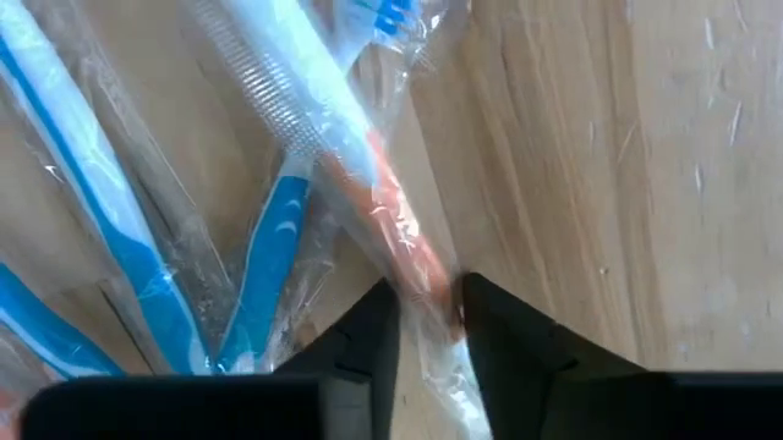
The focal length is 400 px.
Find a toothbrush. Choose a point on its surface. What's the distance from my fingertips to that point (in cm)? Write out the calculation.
Where the fingertips would meet: pixel (438, 287), depth ≈ 10.9 cm
Toothbrush: pixel (47, 93), depth ≈ 8.0 cm
Forward = object depth − fingertip depth = 8.0 − 10.9 = -2.9 cm
Right of the fingertips ≈ -8.2 cm
Down from the fingertips ≈ -4.4 cm
Total distance = √(forward² + right² + down²) = √((-2.9)² + (-8.2)² + (-4.4)²) = 9.7 cm
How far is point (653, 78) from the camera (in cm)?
8.3
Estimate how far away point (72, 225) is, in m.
0.089
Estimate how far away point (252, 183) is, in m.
0.088
